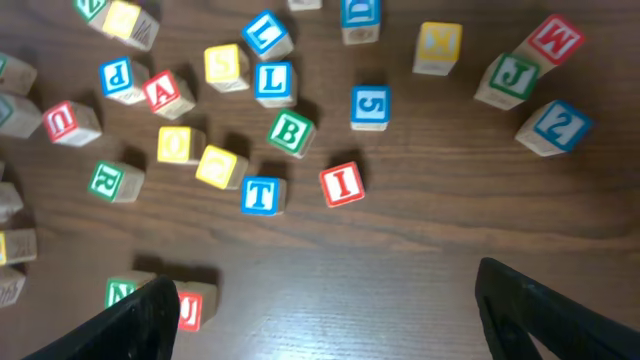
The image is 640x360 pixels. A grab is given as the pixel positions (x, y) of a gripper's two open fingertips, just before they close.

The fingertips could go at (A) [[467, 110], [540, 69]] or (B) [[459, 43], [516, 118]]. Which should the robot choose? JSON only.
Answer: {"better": "A", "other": "blocked"}

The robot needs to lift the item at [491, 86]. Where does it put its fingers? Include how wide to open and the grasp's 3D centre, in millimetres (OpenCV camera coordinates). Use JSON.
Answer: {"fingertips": [[488, 126], [523, 50]], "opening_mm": 69, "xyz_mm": [155, -74, 264]}

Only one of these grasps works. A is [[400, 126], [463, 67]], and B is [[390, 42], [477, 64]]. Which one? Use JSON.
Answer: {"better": "B", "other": "slips"}

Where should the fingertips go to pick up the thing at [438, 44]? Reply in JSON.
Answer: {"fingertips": [[401, 52], [465, 57]]}

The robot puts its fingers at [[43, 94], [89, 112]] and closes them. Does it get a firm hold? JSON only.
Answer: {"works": false, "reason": "finger_hits_object"}

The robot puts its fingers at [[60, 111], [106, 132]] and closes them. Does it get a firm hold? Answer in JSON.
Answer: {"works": true}

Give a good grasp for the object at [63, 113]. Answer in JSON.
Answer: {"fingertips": [[67, 160], [95, 92]]}

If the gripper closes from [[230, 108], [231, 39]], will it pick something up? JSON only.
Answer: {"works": true}

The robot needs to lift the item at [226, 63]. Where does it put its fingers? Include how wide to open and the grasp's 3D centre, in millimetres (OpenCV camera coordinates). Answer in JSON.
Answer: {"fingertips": [[225, 34], [240, 112]], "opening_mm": 76, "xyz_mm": [-78, -98, 300]}

